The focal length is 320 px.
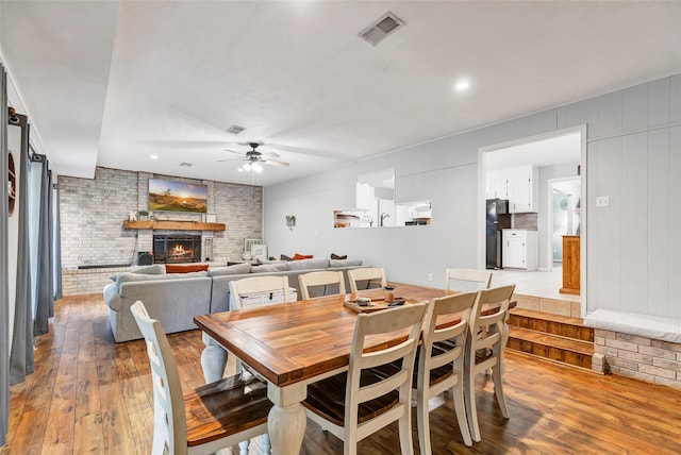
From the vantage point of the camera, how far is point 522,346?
3.39m

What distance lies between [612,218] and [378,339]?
128 inches

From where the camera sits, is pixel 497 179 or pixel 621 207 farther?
pixel 497 179

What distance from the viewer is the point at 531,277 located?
5.83 m

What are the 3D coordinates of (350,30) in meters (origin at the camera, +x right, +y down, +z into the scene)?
(0.07, -1.44, 2.31)

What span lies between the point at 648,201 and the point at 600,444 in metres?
2.44

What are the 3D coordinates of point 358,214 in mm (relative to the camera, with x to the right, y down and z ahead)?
(404, -306, 7293)

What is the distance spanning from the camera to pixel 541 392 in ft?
8.33

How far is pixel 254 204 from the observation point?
31.1 ft

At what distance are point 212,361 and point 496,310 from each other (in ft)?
6.05

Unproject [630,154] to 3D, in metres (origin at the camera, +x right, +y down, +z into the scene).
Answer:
(2.94, -0.74, 3.21)

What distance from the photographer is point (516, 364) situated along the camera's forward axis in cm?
311

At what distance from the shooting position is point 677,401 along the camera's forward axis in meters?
2.41

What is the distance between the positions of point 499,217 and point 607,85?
4613mm

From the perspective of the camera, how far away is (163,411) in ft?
4.39

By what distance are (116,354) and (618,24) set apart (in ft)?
17.1

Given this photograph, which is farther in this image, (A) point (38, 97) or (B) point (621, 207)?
(B) point (621, 207)

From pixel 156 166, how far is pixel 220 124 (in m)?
3.62

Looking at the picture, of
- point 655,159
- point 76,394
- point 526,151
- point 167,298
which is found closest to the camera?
point 76,394

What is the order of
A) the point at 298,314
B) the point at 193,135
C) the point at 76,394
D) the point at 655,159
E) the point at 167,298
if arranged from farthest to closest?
the point at 193,135 → the point at 167,298 → the point at 655,159 → the point at 76,394 → the point at 298,314

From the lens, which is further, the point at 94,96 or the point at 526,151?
the point at 526,151

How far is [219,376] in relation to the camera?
1.81 metres

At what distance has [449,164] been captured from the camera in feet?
15.8
